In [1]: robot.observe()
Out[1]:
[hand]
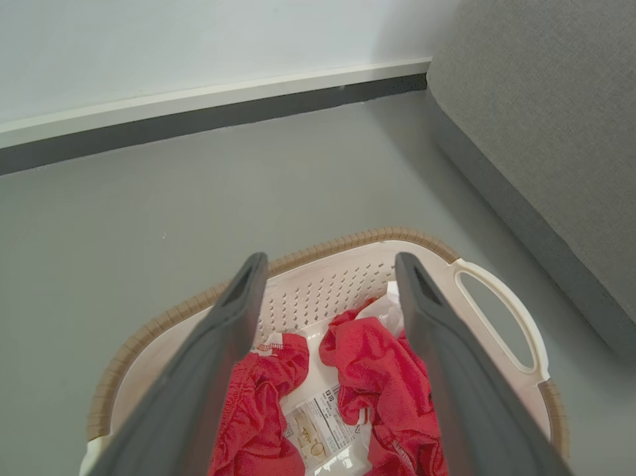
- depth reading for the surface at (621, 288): 0.31 m
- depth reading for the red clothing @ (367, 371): 0.29 m
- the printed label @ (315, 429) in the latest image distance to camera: 0.31 m
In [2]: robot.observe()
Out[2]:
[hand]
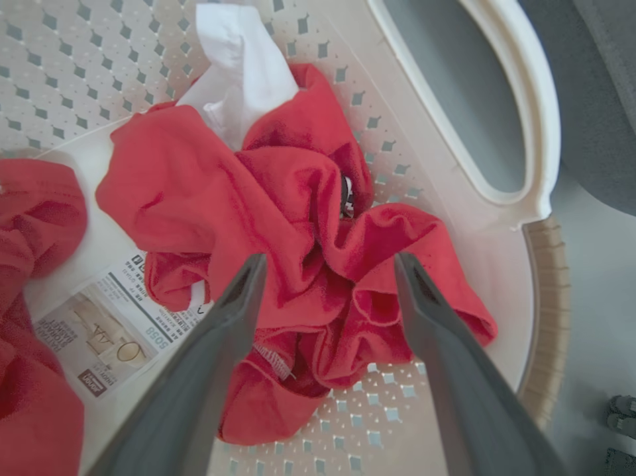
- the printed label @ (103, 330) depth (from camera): 0.18 m
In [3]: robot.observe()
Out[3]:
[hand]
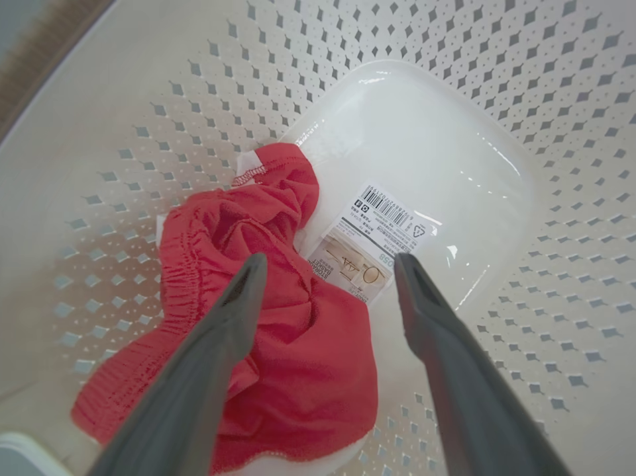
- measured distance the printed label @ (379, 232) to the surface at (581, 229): 0.12 m
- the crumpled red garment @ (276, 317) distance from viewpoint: 0.14 m
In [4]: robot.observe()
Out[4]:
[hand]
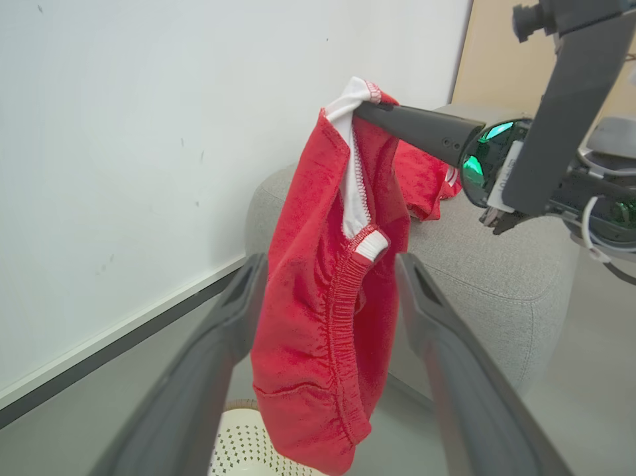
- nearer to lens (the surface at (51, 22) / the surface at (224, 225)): The surface at (51, 22)
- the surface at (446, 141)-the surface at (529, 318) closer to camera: The surface at (446, 141)
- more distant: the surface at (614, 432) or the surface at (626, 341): The surface at (626, 341)
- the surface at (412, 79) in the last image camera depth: 1.15 m
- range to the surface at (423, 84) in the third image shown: 0.23 m
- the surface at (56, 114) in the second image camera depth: 0.17 m
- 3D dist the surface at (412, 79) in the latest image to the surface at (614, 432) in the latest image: 1.14 m
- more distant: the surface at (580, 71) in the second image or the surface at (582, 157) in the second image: The surface at (582, 157) in the second image
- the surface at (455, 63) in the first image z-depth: 0.41 m
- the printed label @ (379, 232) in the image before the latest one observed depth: 0.23 m
